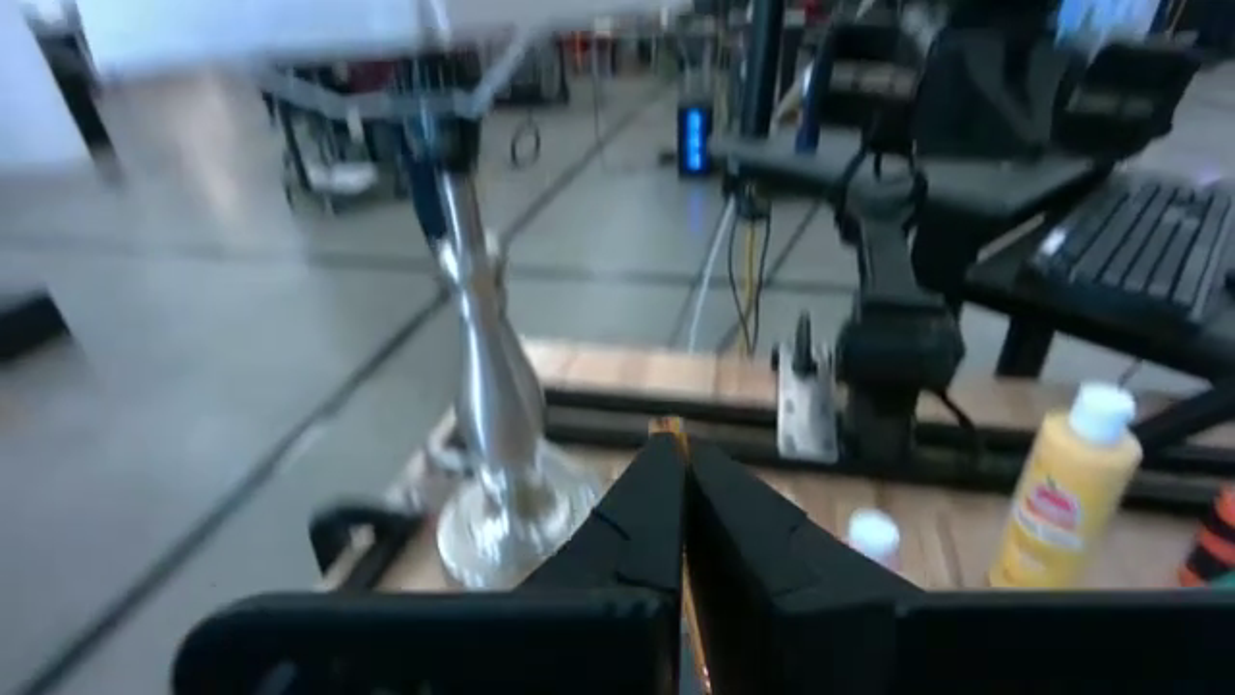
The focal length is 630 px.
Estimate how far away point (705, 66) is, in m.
5.281
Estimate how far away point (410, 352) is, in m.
2.369
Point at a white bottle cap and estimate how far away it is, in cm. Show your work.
Pixel: (1104, 406)
Edges: (1091, 443), (1112, 385)
Size in the image = √((1112 − 1091)² + (443 − 385)²) = 62 px
True size ≈ 3.5 cm
Depth = focal length × true size ÷ size in the image = 630 × 3.5 ÷ 62 = 35.6 cm
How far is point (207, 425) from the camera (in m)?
2.023
